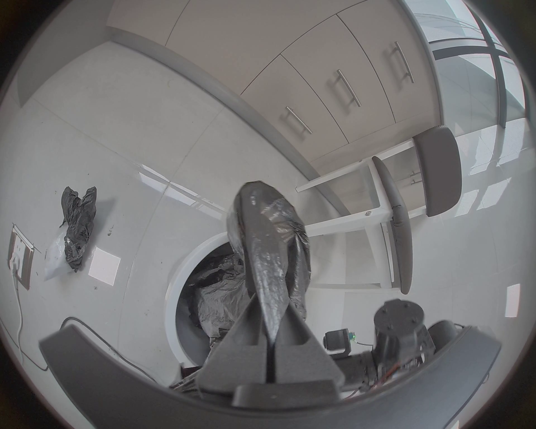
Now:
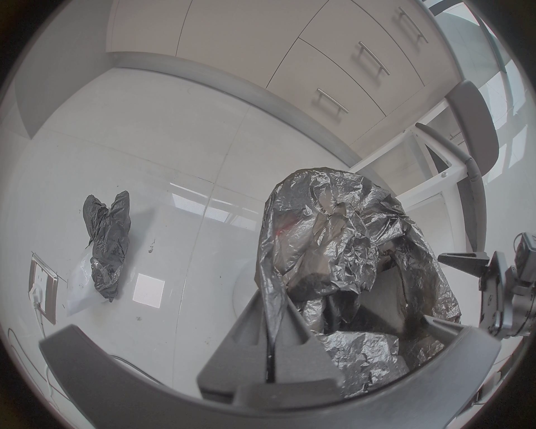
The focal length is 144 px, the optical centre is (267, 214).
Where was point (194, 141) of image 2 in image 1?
[160, 139]
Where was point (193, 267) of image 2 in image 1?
[141, 251]
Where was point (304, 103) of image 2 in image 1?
[273, 117]
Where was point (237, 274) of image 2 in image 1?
[175, 262]
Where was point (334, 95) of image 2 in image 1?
[302, 115]
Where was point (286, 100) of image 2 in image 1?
[257, 111]
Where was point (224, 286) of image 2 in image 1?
[163, 270]
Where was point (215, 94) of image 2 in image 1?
[193, 90]
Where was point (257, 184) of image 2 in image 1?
[207, 187]
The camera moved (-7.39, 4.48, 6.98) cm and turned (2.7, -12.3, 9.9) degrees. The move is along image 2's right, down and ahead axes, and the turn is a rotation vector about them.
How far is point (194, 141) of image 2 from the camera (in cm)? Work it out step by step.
Same point in image 1: (160, 139)
Lens distortion: too large to triangulate
Depth ≈ 34.8 cm
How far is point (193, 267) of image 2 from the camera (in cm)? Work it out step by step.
Same point in image 1: (141, 251)
Lens distortion: too large to triangulate
Depth ≈ 25.0 cm
